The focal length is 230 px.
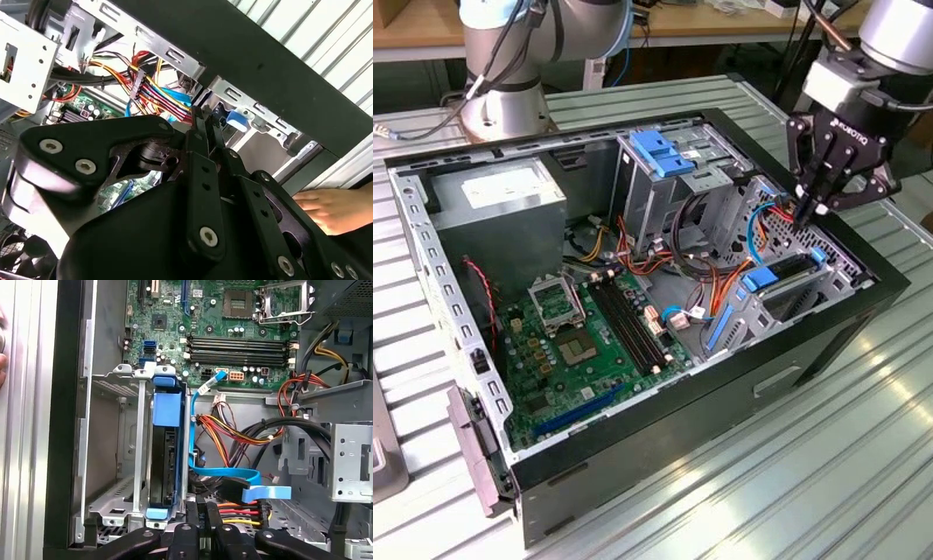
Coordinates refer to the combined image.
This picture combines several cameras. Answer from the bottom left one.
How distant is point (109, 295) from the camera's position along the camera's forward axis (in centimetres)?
27.2

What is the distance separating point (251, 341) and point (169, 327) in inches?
4.63

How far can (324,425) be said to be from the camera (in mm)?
247

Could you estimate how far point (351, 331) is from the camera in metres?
0.331

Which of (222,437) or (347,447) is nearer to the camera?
(347,447)

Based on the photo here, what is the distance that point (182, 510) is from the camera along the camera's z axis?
19.7cm

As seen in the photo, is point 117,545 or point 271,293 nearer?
point 117,545

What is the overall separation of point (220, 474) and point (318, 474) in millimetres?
183

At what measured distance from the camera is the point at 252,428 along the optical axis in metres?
0.285

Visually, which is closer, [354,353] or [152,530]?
[152,530]

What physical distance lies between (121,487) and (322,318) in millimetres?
332

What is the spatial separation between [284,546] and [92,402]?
0.677ft

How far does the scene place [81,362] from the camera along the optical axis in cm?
17.5

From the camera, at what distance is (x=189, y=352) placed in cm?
30.9

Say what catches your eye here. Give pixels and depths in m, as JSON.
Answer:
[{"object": "motherboard", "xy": [233, 332], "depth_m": 0.324}]

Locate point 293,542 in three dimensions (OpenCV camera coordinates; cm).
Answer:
(4.5, 5.1, 9.7)

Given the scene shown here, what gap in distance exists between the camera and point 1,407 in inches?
13.65

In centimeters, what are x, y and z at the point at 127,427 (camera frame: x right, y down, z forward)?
(-8.7, 0.6, 34.0)
